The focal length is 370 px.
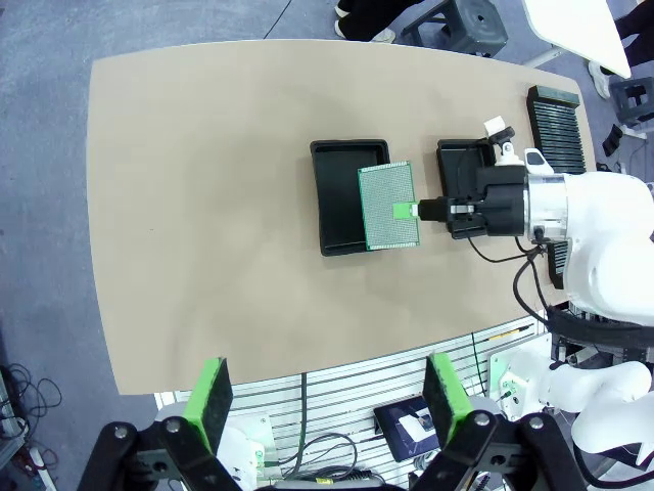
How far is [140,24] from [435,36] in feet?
4.701

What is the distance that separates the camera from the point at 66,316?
1.253 m

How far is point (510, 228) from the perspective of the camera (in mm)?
415

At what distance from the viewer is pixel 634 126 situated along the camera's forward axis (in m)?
2.235

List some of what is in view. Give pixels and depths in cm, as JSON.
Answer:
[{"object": "slotted rack", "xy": [557, 122], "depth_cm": 74.4}, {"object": "green perforated BCB", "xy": [387, 205], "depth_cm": 51.3}, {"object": "tan table", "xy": [205, 205], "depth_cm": 57.2}]

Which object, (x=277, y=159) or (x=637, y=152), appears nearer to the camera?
(x=277, y=159)

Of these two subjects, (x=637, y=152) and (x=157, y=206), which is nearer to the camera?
(x=157, y=206)

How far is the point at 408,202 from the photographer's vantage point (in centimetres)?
49.6

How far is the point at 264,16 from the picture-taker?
1.427m

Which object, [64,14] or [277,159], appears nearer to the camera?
[277,159]

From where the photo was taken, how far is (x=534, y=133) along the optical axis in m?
0.743

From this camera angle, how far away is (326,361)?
631mm

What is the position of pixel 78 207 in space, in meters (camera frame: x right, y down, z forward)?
(-1.017, -0.175, 1.256)

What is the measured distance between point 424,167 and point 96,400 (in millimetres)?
1569

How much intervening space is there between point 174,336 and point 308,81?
496mm

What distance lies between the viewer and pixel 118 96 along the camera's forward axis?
20.59 inches

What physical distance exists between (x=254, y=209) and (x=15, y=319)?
4.711 feet

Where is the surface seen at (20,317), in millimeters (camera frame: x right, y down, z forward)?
(-1342, 296, 1188)
